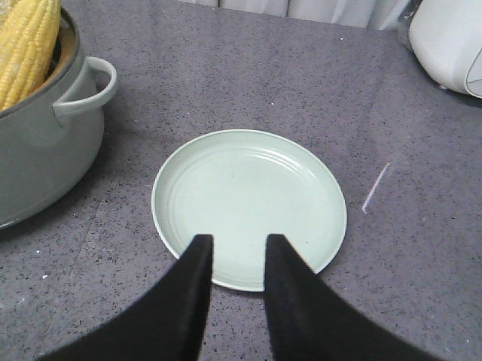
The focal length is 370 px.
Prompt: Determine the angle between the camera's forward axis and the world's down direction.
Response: 40 deg

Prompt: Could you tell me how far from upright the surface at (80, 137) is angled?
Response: 0 deg

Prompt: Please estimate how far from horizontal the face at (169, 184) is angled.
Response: 39 deg

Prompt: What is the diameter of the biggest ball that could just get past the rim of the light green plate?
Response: 7in

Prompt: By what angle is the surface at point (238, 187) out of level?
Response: 3 deg

